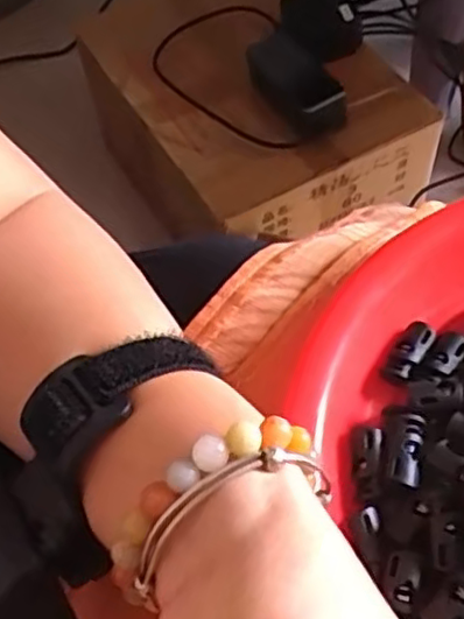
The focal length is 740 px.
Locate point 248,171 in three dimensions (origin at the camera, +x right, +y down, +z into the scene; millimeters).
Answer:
(18, -145, 778)

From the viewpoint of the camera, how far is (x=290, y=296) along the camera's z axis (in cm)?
31.4

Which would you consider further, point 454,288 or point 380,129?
point 380,129

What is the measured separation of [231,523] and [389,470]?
0.293 feet

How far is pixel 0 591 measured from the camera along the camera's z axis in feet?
0.743

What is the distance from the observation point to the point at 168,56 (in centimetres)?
85.1

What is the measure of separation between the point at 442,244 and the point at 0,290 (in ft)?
0.580

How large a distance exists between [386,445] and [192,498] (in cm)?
9.1

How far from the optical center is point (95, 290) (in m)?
0.267

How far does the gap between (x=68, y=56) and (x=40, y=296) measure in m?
1.010

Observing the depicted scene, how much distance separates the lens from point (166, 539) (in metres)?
0.206

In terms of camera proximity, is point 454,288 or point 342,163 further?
point 342,163

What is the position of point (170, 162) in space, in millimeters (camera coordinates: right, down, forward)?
(-65, -157, 793)

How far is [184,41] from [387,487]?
0.707 metres

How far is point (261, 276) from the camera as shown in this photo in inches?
12.62

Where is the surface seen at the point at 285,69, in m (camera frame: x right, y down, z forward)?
(0.058, -0.263, 0.806)

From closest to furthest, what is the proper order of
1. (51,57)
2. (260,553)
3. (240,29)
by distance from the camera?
(260,553) → (240,29) → (51,57)

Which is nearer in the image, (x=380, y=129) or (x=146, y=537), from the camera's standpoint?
(x=146, y=537)

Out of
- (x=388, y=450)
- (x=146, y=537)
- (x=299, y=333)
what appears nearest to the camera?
(x=146, y=537)

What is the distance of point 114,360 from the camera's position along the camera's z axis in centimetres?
24.3

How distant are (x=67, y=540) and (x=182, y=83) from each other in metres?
0.663

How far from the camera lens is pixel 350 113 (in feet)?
2.643

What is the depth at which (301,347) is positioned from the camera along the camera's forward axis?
11.61 inches
